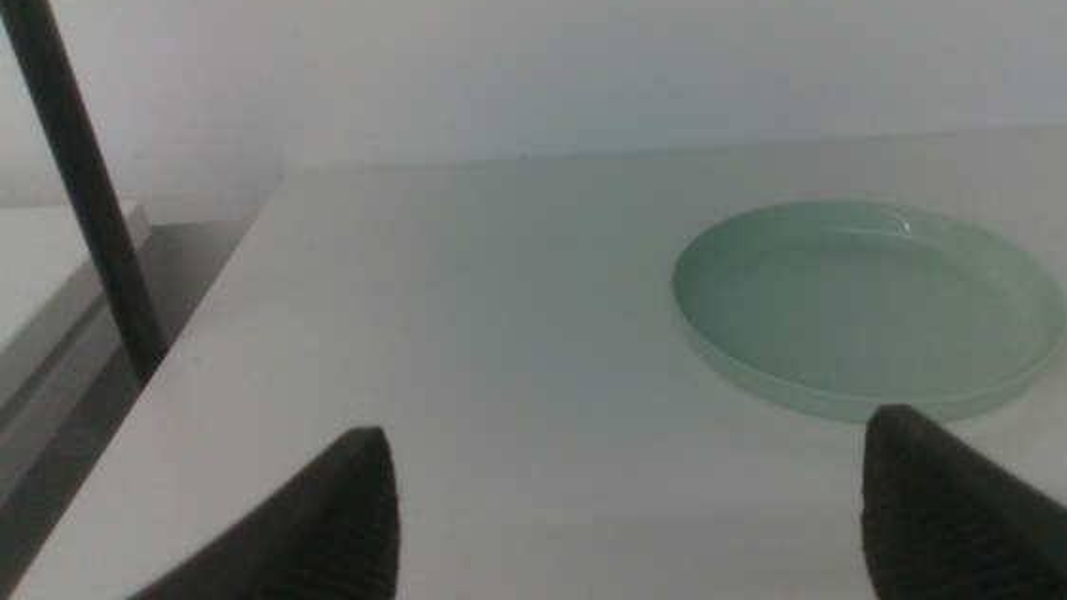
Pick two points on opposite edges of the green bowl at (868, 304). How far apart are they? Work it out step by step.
Physical span ~ 17.9 cm
Opposite edges: (680, 312), (1064, 312)
Apparent span = 1064 - 680 = 384 px
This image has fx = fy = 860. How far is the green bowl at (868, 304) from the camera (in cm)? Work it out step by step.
Distance from the camera = focal length * physical span / apparent span = 860 * 17.9 / 384 = 40.1 cm
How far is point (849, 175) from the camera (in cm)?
58.0
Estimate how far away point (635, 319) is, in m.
0.44
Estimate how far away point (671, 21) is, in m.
0.59
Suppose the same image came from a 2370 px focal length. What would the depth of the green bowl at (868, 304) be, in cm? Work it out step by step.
Distance from the camera = focal length * physical span / apparent span = 2370 * 17.9 / 384 = 110.5 cm
